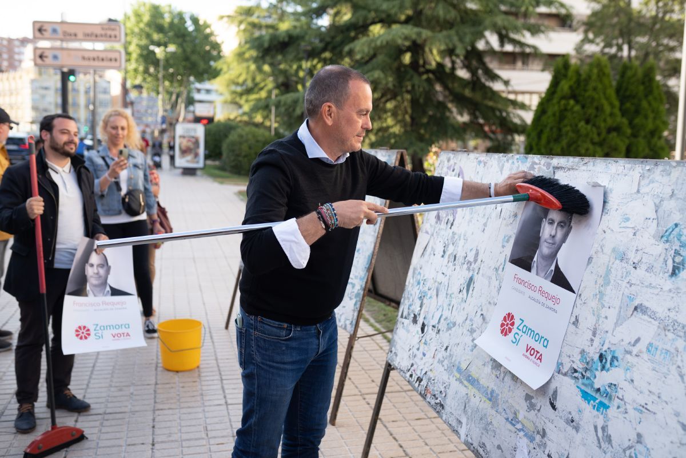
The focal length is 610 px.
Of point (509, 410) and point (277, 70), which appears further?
point (277, 70)

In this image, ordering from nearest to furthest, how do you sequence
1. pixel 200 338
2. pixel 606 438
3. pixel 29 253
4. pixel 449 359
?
pixel 606 438 → pixel 449 359 → pixel 29 253 → pixel 200 338

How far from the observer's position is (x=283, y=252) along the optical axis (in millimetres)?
2010

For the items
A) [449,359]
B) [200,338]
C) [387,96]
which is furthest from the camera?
[387,96]

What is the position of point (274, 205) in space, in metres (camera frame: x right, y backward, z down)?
(-0.23, -2.09, -0.08)

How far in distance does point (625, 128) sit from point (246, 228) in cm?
1801

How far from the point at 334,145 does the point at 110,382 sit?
3284 millimetres

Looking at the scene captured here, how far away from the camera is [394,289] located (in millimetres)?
4828

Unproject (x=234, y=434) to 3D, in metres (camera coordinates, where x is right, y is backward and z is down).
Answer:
(-0.68, -3.85, 1.30)

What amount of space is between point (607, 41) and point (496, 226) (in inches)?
1333

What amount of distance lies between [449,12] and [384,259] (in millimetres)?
15021

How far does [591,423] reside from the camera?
6.06 feet

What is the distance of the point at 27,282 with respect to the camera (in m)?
3.72

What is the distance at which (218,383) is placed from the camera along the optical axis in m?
4.69

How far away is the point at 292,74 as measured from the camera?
26.5 m

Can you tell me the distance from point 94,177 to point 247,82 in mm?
25685

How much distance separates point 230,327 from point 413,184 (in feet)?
12.5

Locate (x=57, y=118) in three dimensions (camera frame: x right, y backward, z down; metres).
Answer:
(-1.81, -3.87, -0.70)

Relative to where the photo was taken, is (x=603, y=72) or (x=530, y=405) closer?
(x=530, y=405)

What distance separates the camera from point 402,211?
7.38 ft

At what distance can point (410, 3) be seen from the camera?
18.2 m

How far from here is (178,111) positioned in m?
71.4

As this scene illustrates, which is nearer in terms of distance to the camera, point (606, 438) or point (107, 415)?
point (606, 438)
